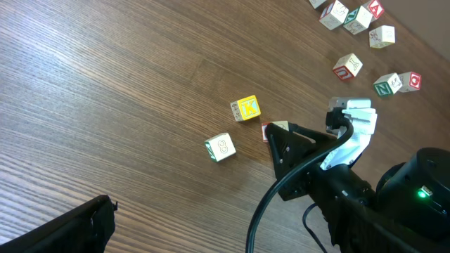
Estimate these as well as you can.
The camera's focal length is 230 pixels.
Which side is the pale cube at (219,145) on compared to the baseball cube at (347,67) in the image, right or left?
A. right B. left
B
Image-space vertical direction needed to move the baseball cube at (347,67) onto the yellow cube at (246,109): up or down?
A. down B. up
A
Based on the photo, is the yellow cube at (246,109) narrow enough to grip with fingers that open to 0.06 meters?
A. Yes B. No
A
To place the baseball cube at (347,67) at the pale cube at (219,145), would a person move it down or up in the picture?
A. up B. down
B
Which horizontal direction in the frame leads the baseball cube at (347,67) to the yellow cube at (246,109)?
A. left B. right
A
